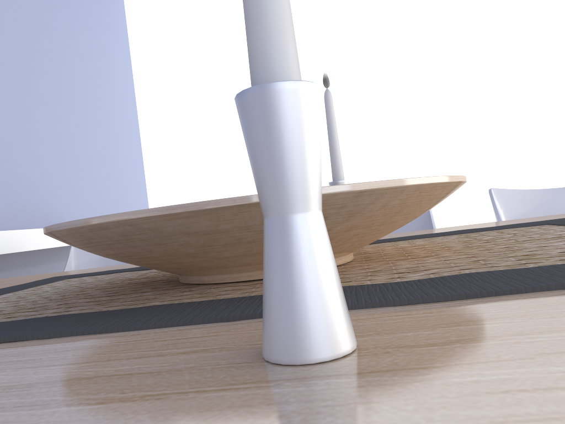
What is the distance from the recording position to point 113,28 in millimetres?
3151

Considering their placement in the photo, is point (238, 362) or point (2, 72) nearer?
point (238, 362)

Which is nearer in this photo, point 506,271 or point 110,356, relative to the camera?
point 110,356

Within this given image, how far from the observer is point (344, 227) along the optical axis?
44 cm

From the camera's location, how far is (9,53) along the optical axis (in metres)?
2.12

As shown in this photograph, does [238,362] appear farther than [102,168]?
No

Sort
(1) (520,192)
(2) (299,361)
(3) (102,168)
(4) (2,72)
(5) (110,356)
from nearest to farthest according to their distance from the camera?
1. (2) (299,361)
2. (5) (110,356)
3. (1) (520,192)
4. (4) (2,72)
5. (3) (102,168)

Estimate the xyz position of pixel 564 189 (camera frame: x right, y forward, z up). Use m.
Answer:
(0.75, 1.30, 0.06)

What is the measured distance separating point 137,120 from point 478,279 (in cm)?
325

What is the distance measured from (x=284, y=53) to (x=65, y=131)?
8.27ft

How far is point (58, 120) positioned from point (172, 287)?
218 centimetres

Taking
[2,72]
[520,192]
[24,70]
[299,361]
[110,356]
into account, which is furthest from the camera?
[24,70]

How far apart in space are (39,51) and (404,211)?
239 centimetres

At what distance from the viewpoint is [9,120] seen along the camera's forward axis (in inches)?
81.3

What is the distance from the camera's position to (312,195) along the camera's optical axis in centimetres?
22

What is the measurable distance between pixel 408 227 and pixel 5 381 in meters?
1.17

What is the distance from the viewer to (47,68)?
7.82 feet

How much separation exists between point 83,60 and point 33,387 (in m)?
2.84

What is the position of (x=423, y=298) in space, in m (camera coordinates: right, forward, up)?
(0.09, 0.31, -0.05)

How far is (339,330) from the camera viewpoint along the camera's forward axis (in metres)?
0.22

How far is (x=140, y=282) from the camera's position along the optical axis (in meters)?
0.65

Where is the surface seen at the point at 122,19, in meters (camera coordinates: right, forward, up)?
(-1.08, 3.29, 1.29)

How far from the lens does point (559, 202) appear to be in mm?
1291
